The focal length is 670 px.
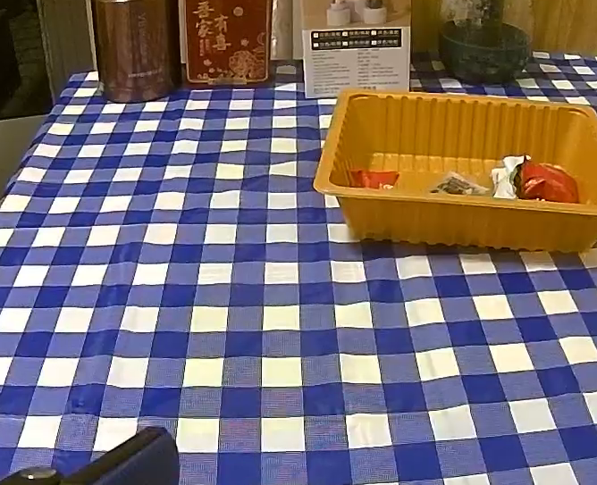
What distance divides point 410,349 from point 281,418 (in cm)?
11.0

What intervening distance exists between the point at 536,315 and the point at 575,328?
3.2cm

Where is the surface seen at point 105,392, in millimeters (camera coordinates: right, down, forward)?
(-135, 101, 439)

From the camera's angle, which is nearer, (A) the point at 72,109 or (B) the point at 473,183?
(B) the point at 473,183

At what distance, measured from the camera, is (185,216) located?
0.612 meters

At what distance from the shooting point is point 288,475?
0.383 metres

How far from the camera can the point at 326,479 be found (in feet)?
1.245

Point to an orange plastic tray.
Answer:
(478, 225)

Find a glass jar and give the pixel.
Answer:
(487, 15)

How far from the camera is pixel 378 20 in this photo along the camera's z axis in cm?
76.3

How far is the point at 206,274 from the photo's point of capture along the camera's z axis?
1.783 feet

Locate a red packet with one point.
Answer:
(545, 180)

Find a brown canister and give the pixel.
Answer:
[134,20]

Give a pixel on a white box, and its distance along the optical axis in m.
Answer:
(355, 15), 0.759 m

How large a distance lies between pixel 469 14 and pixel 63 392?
64.9 centimetres

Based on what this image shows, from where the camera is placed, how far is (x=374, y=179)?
58.8 cm

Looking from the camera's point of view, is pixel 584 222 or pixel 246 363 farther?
pixel 584 222

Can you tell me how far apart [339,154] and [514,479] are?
323mm

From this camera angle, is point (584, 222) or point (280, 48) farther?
point (280, 48)

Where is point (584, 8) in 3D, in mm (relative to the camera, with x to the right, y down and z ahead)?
(418, -360, 896)

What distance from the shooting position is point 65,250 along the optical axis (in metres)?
0.572

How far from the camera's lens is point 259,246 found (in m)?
0.574

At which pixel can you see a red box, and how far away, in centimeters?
(228, 24), 79.5 centimeters
